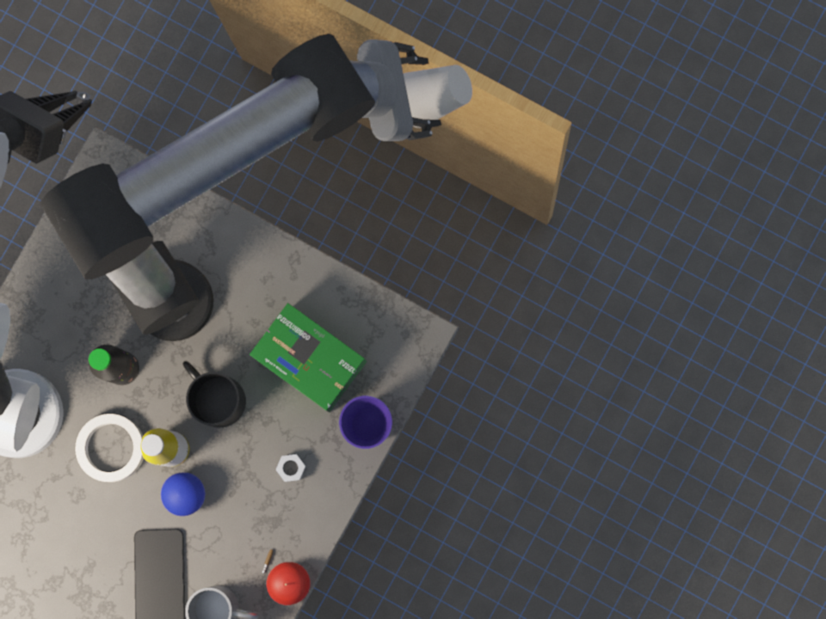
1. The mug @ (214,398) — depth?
roughly 2.8 meters
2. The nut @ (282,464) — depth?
roughly 2.8 meters
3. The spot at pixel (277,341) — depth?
roughly 2.8 meters
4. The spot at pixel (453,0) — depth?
roughly 3.6 meters
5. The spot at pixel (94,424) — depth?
roughly 2.8 meters
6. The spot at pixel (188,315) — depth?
roughly 2.8 meters
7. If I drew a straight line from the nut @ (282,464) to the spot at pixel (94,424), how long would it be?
roughly 0.3 meters
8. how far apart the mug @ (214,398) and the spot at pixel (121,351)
roughly 0.2 meters
